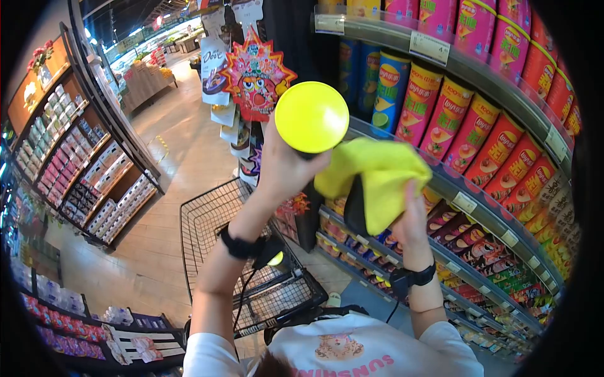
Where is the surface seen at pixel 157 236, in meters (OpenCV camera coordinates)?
(-1.375, 0.580, 1.553)

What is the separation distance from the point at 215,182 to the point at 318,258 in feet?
4.245

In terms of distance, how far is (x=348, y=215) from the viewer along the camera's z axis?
334mm

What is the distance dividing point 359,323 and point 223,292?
29.9cm

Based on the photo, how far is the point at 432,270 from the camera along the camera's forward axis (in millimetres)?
264

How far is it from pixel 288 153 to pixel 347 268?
126.6cm

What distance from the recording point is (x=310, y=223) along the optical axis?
103.1 cm

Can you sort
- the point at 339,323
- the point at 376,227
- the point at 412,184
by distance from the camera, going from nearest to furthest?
the point at 412,184, the point at 376,227, the point at 339,323

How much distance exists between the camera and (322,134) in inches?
6.63

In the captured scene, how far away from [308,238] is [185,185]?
1.494 m

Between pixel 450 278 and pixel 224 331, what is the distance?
0.875m

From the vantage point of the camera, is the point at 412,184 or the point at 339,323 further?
the point at 339,323

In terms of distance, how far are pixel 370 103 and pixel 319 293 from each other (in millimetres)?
529

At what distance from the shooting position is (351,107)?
1.698 feet

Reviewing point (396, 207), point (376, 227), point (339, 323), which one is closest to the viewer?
point (396, 207)

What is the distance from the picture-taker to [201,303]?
0.239m

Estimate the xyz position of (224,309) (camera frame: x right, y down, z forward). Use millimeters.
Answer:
(-110, 210, 246)

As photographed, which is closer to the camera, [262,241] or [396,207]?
[396,207]

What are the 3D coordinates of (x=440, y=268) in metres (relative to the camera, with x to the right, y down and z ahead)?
(0.618, 0.371, 0.563)

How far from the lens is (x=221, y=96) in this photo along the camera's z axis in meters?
0.441

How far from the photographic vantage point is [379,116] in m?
0.405

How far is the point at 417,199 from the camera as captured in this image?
24.9 cm
